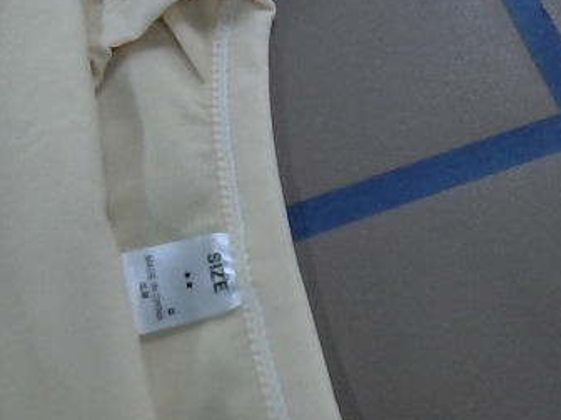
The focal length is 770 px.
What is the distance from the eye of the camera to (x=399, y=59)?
8.20 inches

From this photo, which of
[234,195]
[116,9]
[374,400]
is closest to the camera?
[374,400]

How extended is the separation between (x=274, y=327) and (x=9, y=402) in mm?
60

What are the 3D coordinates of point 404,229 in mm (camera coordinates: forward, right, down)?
(190, 31, 5)

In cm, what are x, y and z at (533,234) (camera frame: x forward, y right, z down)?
(18.4, 6.1, 0.6)

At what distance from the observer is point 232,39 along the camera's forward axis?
0.217 meters

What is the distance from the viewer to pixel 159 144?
208 millimetres

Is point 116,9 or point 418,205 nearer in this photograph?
point 418,205

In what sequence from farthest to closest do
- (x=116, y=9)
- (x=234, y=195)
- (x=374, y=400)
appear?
(x=116, y=9), (x=234, y=195), (x=374, y=400)

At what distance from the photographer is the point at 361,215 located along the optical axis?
0.193 m

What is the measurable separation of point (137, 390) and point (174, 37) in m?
0.101

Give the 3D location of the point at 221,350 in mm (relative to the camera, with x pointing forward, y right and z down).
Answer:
(182, -14, 33)

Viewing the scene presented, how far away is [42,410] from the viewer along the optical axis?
0.174 metres

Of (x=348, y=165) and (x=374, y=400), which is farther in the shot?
(x=348, y=165)

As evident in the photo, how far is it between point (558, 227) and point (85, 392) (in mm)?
116

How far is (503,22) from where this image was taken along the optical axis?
0.207 metres

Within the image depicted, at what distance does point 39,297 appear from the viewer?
7.20 inches

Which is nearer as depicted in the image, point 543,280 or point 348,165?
point 543,280

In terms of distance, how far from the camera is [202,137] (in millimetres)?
206

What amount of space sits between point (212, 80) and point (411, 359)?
0.092 metres

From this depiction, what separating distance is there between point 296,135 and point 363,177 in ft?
0.072

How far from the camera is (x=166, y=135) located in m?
0.208

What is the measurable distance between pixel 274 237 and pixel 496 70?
0.075m
